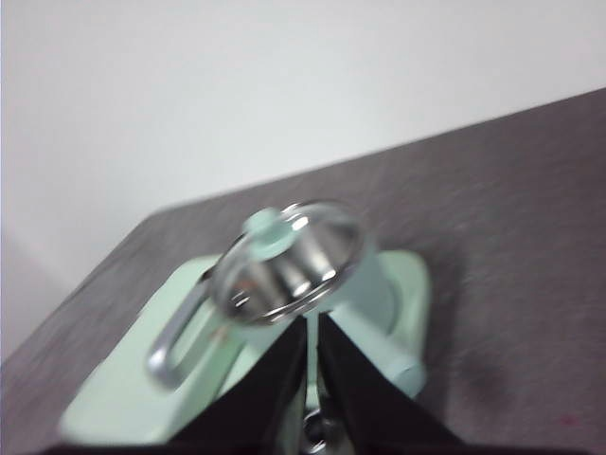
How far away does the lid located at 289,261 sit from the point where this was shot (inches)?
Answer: 15.8 in
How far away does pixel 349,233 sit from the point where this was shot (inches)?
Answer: 15.1 in
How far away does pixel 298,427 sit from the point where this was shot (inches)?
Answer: 4.0 in
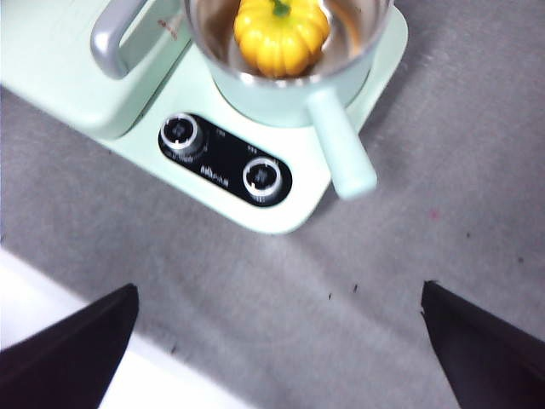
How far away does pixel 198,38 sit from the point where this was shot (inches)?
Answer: 11.3 in
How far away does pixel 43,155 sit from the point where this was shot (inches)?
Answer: 16.7 in
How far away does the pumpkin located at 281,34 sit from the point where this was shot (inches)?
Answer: 12.4 in
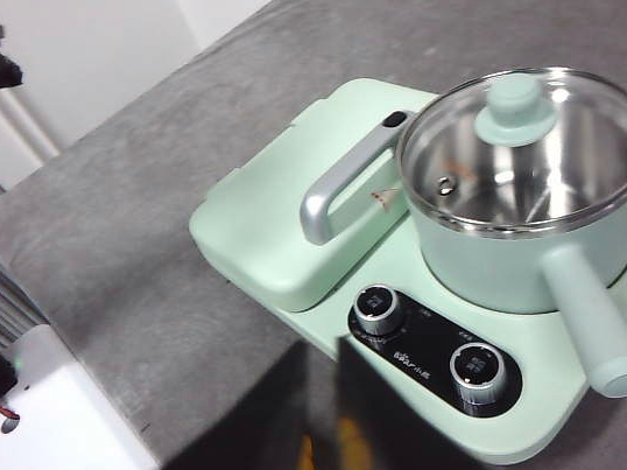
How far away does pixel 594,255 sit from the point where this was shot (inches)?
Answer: 12.5 in
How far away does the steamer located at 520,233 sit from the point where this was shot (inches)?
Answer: 12.0 in
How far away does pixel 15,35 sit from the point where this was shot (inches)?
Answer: 50.9 in
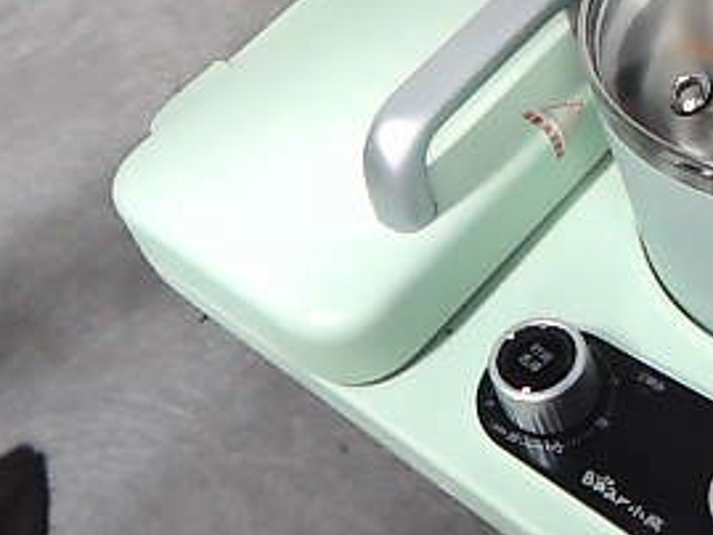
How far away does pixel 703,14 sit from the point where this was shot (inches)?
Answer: 14.8 in
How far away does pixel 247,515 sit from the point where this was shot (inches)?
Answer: 19.0 in
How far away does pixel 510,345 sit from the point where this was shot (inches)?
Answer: 15.5 in
